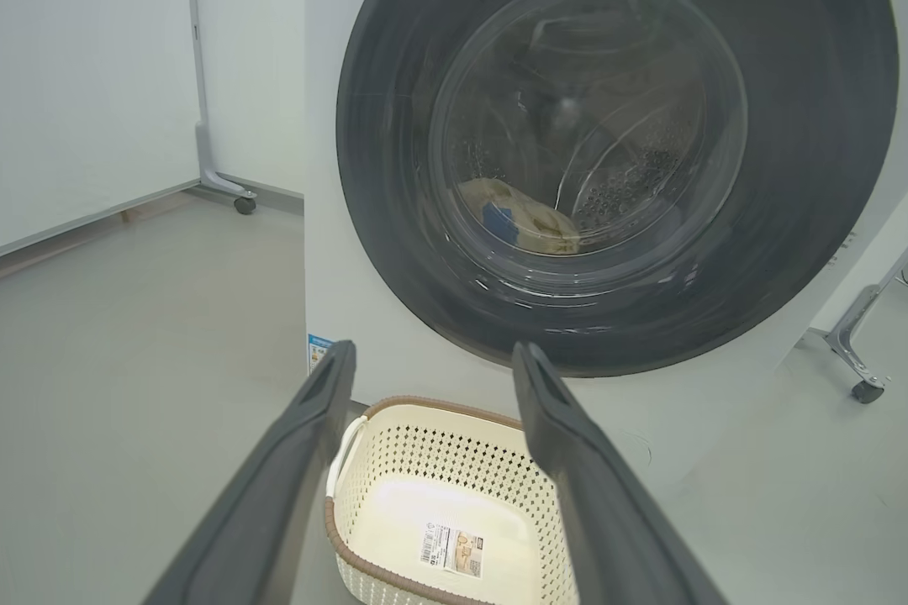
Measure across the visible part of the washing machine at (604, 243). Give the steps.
Actual size ~ 61.1 cm
Endpoints: (305, 243), (867, 243)
Size in pixels = 867 - 305 = 562 px
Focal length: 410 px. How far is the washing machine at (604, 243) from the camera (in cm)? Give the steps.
Distance = focal length * actual size / size in pixels = 410 * 61.1 / 562 = 44.6 cm
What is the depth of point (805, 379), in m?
0.976
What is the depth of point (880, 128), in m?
0.294
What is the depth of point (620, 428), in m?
0.557
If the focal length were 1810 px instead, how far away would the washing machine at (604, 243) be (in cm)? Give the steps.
Distance = focal length * actual size / size in pixels = 1810 * 61.1 / 562 = 196.8 cm
